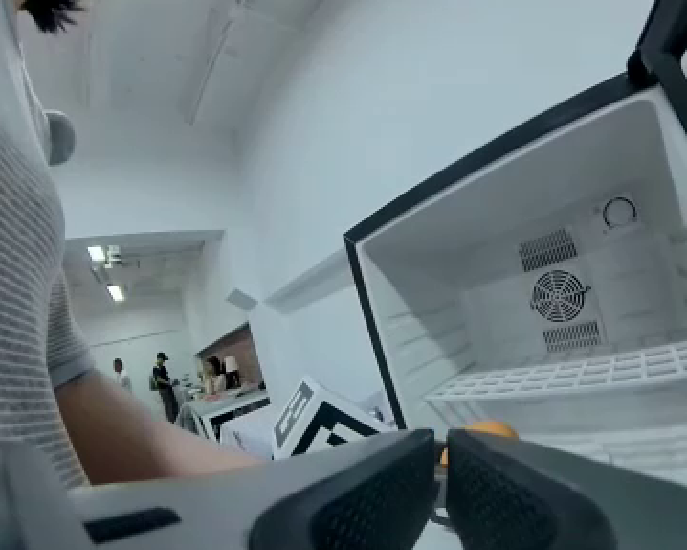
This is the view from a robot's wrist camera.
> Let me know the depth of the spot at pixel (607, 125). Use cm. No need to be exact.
16 centimetres.
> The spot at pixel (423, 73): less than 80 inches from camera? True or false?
True.
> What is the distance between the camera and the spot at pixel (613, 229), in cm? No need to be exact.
That's 28 centimetres.
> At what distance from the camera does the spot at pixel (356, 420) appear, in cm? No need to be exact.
Approximately 20 centimetres.
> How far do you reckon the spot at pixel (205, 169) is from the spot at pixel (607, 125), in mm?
About 2934 millimetres apart.
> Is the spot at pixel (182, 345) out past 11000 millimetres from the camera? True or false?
False.
